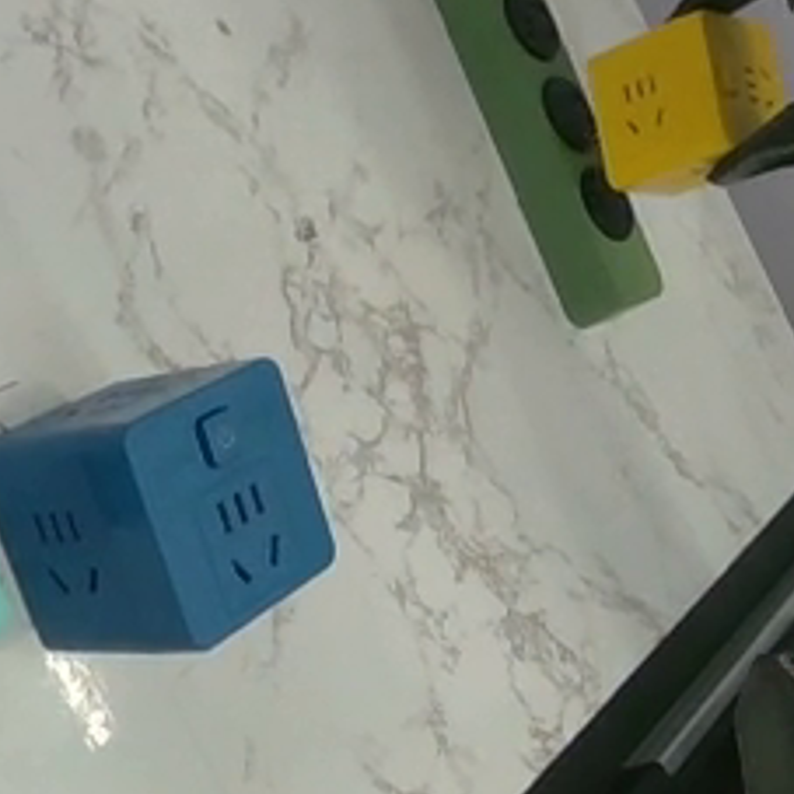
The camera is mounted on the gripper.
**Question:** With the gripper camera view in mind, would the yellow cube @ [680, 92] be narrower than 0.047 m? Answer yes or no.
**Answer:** No

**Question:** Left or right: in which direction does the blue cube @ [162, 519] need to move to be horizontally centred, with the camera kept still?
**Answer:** Right

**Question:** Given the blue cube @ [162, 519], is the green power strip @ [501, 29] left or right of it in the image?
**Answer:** Right

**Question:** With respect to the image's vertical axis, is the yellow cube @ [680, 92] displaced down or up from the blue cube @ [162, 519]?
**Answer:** Up

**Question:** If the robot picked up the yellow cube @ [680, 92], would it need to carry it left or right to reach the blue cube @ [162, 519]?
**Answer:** Left

